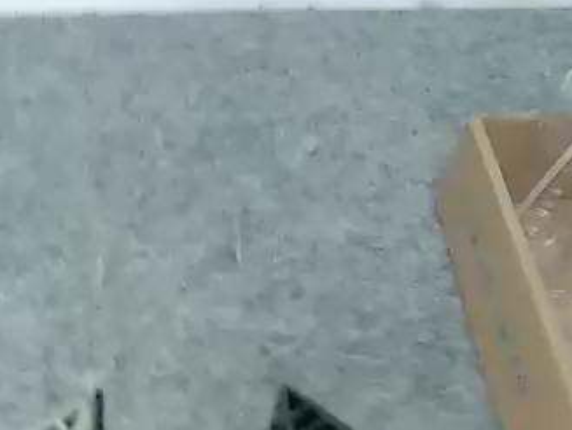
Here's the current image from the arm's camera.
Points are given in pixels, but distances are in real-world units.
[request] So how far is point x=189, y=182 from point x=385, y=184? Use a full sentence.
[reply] A string stretched from point x=189, y=182 to point x=385, y=184 would measure 8.0 cm.
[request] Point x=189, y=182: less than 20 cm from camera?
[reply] no
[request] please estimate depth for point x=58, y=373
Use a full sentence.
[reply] The camera sees point x=58, y=373 at a depth of 26.1 cm.
